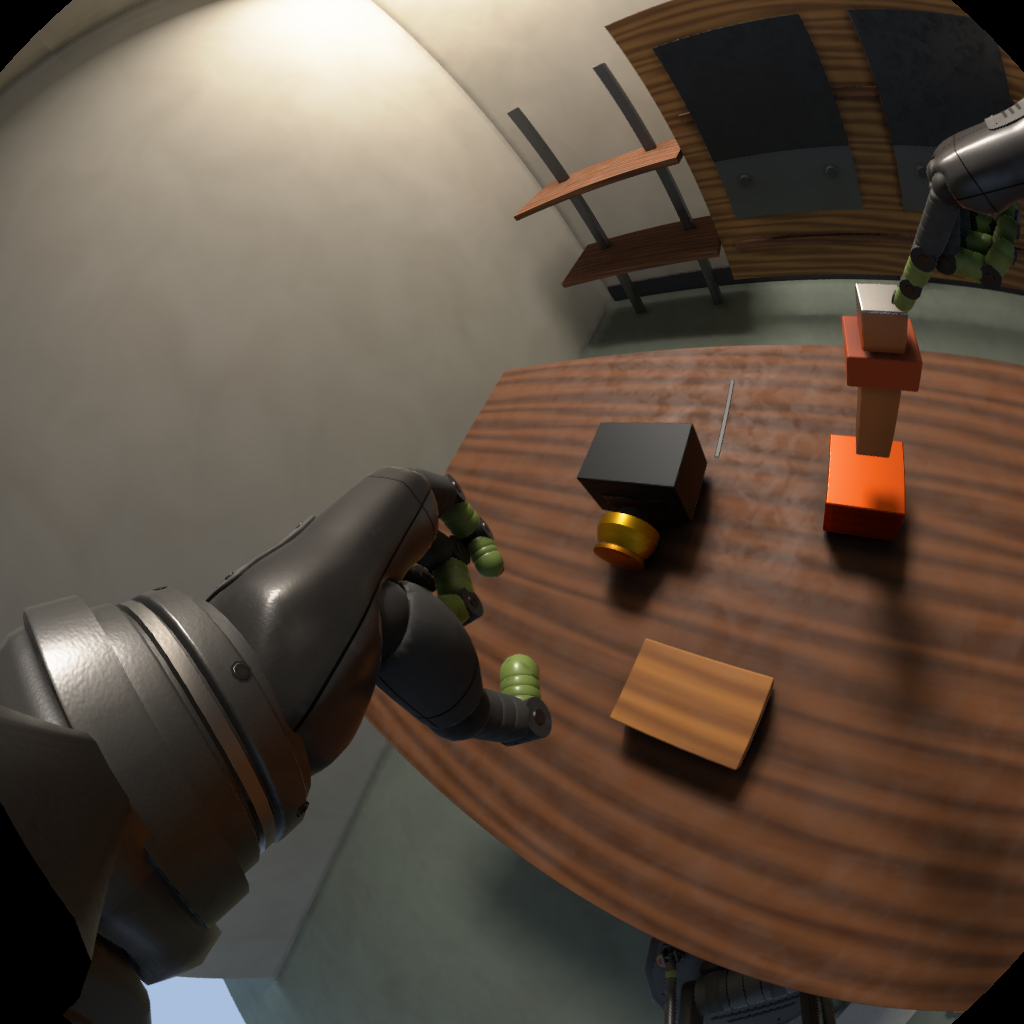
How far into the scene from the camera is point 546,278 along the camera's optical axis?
1997mm

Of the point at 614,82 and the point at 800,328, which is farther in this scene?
the point at 800,328

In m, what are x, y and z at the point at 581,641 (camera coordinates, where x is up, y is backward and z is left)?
(-0.160, -0.481, -0.086)

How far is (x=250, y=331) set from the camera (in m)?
1.049

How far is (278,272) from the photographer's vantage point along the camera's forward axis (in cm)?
106.5

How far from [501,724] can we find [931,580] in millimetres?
455

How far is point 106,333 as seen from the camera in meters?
0.693

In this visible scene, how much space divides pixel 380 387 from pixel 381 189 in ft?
2.881

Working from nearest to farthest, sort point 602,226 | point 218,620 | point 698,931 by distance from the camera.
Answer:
1. point 218,620
2. point 698,931
3. point 602,226

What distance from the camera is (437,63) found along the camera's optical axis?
1192 mm

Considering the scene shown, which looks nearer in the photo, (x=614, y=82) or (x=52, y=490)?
(x=52, y=490)

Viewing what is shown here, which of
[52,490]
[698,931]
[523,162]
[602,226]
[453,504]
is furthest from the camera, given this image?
[602,226]

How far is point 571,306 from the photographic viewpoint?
7.137 feet

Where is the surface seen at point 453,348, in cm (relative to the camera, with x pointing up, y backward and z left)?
(70.5, -164.7, 25.2)

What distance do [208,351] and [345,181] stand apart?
2.836 ft

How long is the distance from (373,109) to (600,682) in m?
2.200

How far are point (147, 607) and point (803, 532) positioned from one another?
51.3 centimetres

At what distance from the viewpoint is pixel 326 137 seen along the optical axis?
3.305 feet

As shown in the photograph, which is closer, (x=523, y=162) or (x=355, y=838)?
(x=355, y=838)

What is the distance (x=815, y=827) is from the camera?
0.717 feet

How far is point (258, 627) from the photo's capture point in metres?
0.064

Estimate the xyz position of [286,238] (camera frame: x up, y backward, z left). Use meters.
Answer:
(0.961, -1.048, 0.792)

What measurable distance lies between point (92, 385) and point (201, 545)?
2.088ft
